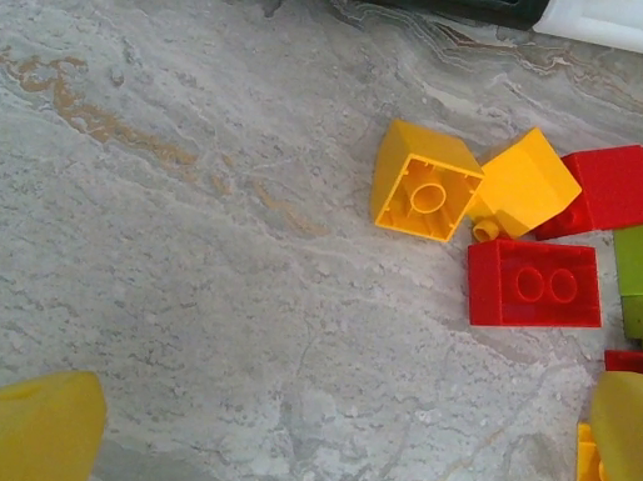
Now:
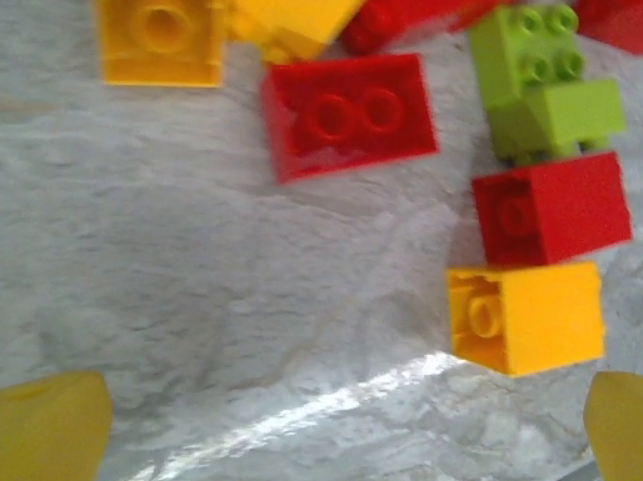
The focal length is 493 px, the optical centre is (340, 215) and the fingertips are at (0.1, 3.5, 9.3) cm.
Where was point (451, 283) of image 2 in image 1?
[581, 436]
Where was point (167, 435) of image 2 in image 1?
out of view
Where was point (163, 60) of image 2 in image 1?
[415, 216]
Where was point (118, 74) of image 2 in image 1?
[383, 219]
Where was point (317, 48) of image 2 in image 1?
[524, 230]
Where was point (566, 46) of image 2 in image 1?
out of view
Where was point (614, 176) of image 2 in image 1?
out of view
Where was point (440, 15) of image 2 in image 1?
[617, 224]
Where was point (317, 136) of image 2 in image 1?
[516, 296]
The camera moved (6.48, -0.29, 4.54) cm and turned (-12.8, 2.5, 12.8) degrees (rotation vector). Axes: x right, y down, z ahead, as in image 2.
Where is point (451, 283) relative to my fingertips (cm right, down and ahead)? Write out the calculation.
Match in image 1: (581, 436)
Lens distortion: small
With the camera's turn undone = (581, 436) rotated by (12.8, -2.5, -12.8) degrees = (570, 261)
Disparity in x = 570 − 451 = 119 px
Pixels from centre = 570 − 340 = 230 px
Depth = (focal length × move right − pixels from centre × move ahead) ÷ disparity = (493 × 6.48 − 230 × 4.54) ÷ 119 = (3194.64 − 1044.2) ÷ 119 = 2150.44 ÷ 119 = 18.1 cm
Right of the camera = (x − centre x) × depth ÷ focal length = (451 − 340) × 18.1 ÷ 493 = 4.1 cm
Down from the camera = (y − centre y) × depth ÷ focal length = (283 − 215) × 18.1 ÷ 493 = 2.5 cm
From the fingertips = (right, down, depth) − fingertips = (4.1, 2.5, 18.1) − (0.1, 3.5, 9.3) = (4.0, -1.0, 8.8) cm
Between the fingers? no
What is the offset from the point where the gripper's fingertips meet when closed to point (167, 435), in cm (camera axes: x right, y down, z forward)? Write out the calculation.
Match in image 1: out of view, so can't triangulate
Depth ≈ 14.2 cm
Right of the camera = (x − centre x) × depth ÷ focal length = (167 − 340) × 14.2 ÷ 493 = -5.0 cm
Down from the camera = (y − centre y) × depth ÷ focal length = (435 − 215) × 14.2 ÷ 493 = 6.3 cm
From the fingertips = (right, down, depth) − fingertips = (-5.0, 6.3, 14.2) − (0.1, 3.5, 9.3) = (-5.1, 2.8, 4.9) cm
Between the fingers? no
